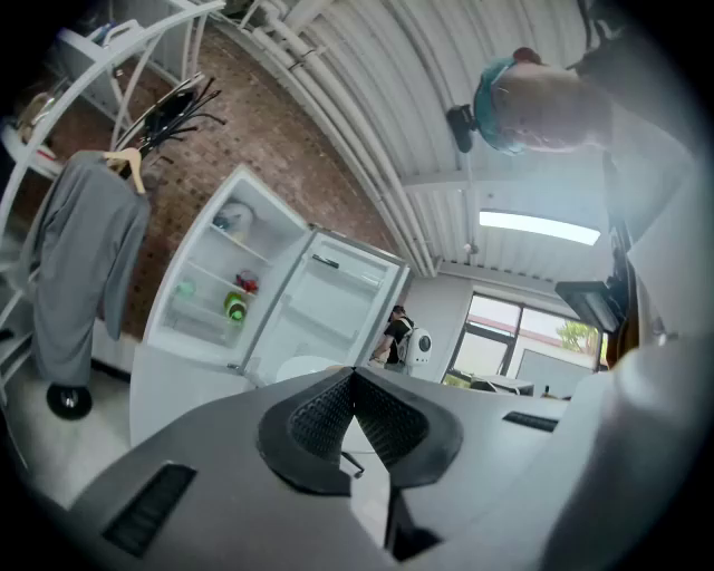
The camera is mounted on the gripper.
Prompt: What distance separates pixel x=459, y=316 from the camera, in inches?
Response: About 105.2 inches from the camera.

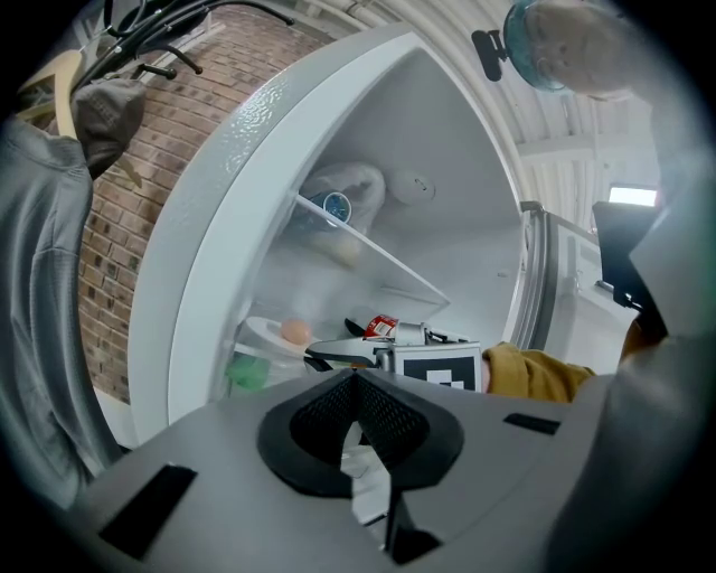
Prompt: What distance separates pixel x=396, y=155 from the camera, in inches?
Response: About 11.2 inches from the camera.

